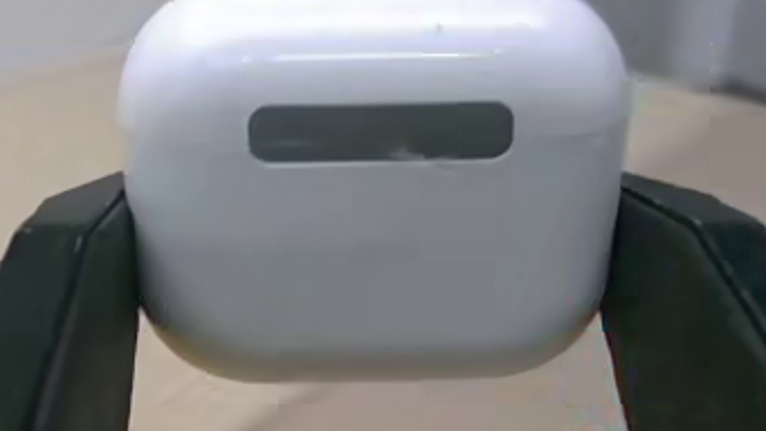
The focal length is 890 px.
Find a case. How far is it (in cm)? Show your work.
Position in the image: (371, 167)
Edges: (125, 180), (622, 171)
Apparent size = √((622 - 125)² + (180 - 171)²) = 497 px
True size ≈ 4.7 cm
Depth = focal length × true size / apparent size = 890 × 4.7 / 497 = 8.4 cm
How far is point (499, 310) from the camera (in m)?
0.086
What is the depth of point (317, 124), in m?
0.082
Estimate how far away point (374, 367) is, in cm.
8.9
